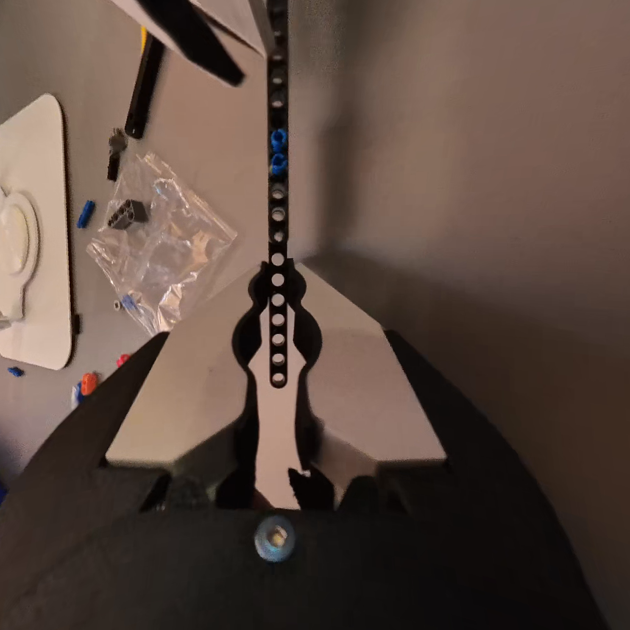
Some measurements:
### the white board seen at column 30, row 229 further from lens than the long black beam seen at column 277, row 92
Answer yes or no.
Yes

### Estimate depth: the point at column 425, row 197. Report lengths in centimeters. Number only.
13.1

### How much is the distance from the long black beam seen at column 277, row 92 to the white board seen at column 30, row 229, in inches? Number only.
10.8

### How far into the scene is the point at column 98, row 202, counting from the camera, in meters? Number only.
0.228

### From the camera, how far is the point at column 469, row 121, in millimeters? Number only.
122

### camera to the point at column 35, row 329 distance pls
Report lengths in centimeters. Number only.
28.1

